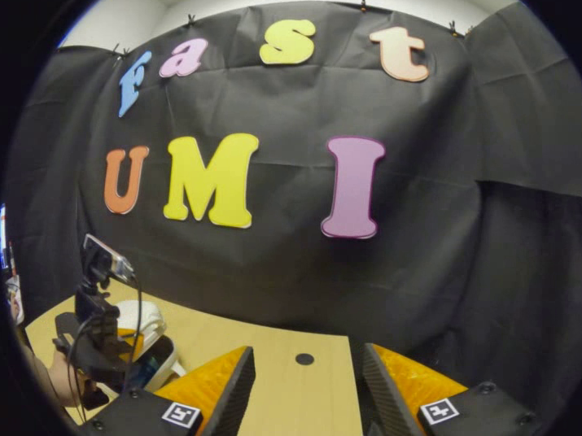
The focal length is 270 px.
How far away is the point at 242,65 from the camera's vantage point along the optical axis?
0.735 m

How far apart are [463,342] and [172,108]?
1.368 meters

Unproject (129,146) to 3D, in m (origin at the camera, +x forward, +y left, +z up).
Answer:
(0.857, 0.663, 0.342)

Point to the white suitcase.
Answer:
(150, 323)

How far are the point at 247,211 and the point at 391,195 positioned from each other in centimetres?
40.7

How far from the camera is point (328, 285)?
71.3 cm

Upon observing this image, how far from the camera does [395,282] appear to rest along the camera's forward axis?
27.36 inches

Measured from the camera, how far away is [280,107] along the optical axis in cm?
71.5

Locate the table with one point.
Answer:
(291, 433)

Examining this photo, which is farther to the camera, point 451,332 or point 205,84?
point 205,84

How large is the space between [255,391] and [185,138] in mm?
855

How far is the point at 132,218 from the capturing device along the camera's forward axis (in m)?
0.857

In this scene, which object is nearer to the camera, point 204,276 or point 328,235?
point 328,235

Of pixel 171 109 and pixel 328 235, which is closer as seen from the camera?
pixel 328 235

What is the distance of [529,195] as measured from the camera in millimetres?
500

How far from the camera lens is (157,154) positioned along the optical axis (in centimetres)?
80.9

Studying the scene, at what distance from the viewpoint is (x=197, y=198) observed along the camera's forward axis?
761 mm

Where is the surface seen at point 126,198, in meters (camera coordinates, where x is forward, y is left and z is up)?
(0.862, 0.651, 0.096)

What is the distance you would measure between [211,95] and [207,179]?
13.53 inches
